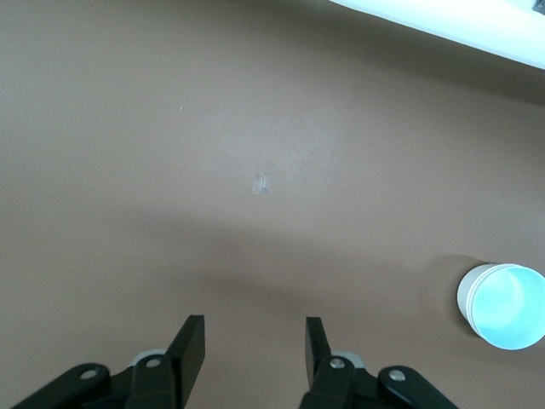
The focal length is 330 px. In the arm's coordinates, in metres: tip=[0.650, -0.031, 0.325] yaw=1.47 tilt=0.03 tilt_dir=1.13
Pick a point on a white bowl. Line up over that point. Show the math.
White bowl: pixel (464, 298)
Where the gripper would land: (262, 228)
Offset right in the picture ≈ 0.298 m
Offset up in the picture ≈ -0.111 m
Picture right, in the arm's axes = (cos(yaw), sin(yaw)) = (cos(1.47), sin(1.47)) = (0.101, 0.995)
Picture up, in the arm's axes = (-sin(yaw), cos(yaw)) = (-0.995, 0.101)
Move = offset right × picture right + offset up × picture up = 0.298 × (0.101, 0.995) + (-0.111) × (-0.995, 0.101) = (0.141, 0.285) m
Goal = tip + move = (0.650, -0.031) + (0.141, 0.285) = (0.791, 0.254) m
Distance to move = √(0.141² + 0.285²) = 0.318 m
Already lined up (within 0.02 m)? 0.318 ≥ 0.02, so no
